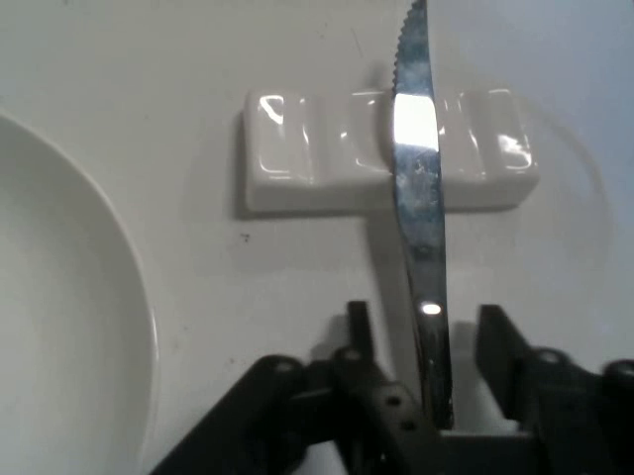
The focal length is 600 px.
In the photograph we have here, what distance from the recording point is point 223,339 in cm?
18.9

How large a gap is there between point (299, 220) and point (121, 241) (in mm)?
62

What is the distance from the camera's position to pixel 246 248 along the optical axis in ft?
0.662

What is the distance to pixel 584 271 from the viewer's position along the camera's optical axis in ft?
0.695

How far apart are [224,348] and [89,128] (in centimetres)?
9.2

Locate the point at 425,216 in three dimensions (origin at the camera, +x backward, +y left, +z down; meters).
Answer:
(-0.194, -0.035, -0.007)

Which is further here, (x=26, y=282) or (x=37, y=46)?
(x=37, y=46)

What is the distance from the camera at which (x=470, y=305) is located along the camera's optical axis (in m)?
0.202

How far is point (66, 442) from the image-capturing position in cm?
16.6

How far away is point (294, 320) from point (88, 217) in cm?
7.0

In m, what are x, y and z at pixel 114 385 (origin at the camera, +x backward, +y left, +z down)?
(-0.167, 0.056, 0.041)

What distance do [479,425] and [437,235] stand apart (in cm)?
6.1

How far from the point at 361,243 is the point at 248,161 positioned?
0.156ft

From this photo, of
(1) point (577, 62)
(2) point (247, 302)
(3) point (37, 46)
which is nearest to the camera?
(2) point (247, 302)

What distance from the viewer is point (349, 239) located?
207 millimetres

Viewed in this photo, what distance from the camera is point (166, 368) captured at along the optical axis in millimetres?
184

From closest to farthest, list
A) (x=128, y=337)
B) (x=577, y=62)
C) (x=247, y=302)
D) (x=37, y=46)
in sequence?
1. (x=128, y=337)
2. (x=247, y=302)
3. (x=37, y=46)
4. (x=577, y=62)

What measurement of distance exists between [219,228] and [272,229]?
0.018m

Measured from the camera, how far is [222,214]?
20.6 cm

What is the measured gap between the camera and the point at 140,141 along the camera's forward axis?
212 mm

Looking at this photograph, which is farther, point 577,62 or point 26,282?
point 577,62

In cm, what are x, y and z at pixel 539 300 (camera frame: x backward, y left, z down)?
(-20.6, -7.6, 2.2)

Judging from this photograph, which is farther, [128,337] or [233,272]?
[233,272]
